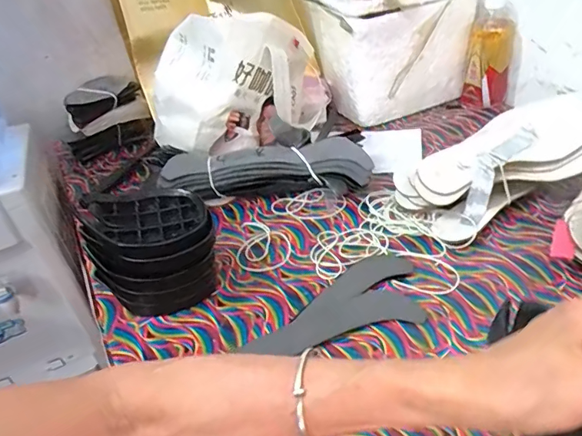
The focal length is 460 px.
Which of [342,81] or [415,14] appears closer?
[415,14]

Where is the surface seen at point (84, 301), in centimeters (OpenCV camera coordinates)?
(-36.1, 14.6, 80.9)

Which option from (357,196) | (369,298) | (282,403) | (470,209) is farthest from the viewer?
(357,196)

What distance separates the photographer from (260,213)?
662 millimetres

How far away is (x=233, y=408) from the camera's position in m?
0.284

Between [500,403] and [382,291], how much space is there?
0.912ft

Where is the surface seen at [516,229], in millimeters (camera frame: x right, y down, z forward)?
(286, 15, 581)

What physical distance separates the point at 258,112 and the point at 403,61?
283 millimetres

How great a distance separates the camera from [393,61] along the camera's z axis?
79.3cm

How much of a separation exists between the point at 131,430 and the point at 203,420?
0.050 meters

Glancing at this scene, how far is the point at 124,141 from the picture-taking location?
2.903ft

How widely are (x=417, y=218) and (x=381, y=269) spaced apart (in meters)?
0.113

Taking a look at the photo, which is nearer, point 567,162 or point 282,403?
point 282,403

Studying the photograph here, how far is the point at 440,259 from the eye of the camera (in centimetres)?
54.9

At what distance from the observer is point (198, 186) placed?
2.149 feet

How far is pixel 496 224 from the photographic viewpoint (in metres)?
0.587

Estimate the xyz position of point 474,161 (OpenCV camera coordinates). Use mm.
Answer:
(237, -73, 593)

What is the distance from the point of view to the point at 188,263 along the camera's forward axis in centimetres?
49.8

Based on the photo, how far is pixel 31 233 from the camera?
666mm

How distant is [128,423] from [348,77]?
69.3 cm

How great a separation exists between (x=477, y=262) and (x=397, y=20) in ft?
1.450

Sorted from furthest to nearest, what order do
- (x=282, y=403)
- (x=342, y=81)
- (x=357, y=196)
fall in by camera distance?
(x=342, y=81) → (x=357, y=196) → (x=282, y=403)

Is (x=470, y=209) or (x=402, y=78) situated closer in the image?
(x=470, y=209)
